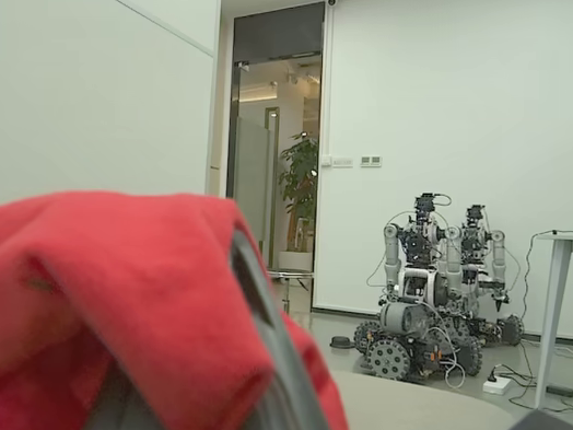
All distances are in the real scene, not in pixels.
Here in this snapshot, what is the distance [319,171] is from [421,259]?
1.464 m

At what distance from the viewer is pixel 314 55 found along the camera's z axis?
4.331 metres

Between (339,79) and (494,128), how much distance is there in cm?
114.9

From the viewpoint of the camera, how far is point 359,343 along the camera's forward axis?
2.918 m

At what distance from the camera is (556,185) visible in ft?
12.279

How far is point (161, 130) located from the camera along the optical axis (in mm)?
1353

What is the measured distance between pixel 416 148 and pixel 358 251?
847 millimetres

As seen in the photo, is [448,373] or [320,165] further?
[320,165]

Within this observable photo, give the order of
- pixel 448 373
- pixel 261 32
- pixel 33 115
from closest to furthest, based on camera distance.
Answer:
pixel 33 115 < pixel 448 373 < pixel 261 32

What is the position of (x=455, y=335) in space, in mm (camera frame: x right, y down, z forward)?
(871, 633, 2997)

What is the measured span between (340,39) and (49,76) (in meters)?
3.561

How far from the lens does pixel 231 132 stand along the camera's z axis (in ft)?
15.205

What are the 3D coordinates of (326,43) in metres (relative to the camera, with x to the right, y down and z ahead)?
(0.304, -1.344, 4.328)

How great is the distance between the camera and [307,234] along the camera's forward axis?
14.118 feet

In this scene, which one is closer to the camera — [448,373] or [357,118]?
[448,373]

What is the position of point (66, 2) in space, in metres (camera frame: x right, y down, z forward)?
(-0.444, -0.435, 1.034)

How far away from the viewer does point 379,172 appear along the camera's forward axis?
4142 millimetres

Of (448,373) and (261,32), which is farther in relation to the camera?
(261,32)

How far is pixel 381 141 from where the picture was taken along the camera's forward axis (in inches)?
163.48

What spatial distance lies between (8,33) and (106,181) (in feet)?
1.218

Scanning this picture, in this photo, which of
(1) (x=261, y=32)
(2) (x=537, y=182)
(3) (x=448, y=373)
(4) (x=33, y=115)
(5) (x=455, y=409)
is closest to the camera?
(4) (x=33, y=115)

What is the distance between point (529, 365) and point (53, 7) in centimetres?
309.8

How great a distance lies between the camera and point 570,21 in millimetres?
3762
